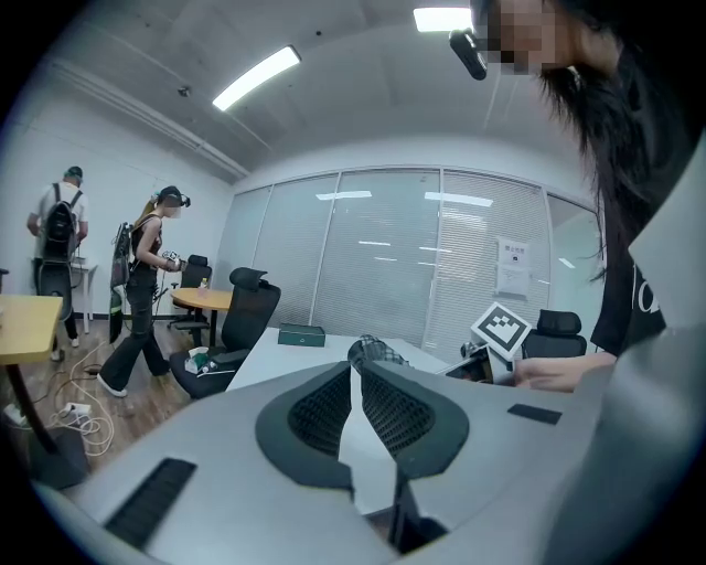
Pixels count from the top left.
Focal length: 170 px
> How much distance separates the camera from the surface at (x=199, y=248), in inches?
80.4 inches
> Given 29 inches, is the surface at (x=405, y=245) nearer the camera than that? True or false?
false
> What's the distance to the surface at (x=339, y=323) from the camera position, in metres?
1.496 metres
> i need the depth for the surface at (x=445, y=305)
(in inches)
48.1 inches
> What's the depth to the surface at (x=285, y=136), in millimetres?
2104 millimetres
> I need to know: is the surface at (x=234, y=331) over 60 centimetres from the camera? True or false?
true
